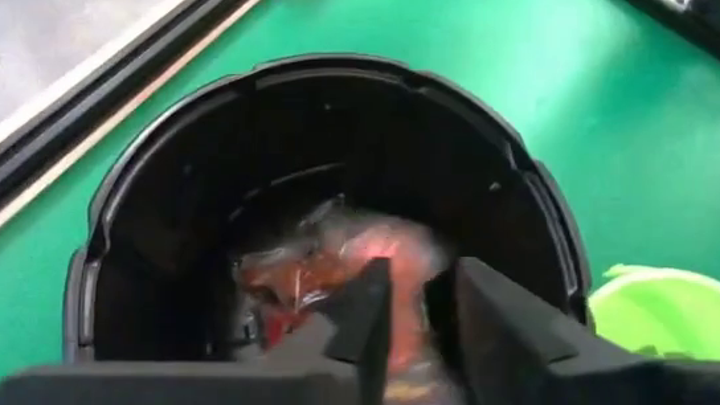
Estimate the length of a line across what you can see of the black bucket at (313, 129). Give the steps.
Actual span ≈ 16.5 cm
Edge pixels: (90, 224), (551, 178)
Span in pixels = √((551 − 90)² + (224 − 178)²) = 463 px
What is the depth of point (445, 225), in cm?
24.1
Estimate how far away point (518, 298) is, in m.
0.08
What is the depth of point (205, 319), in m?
0.23
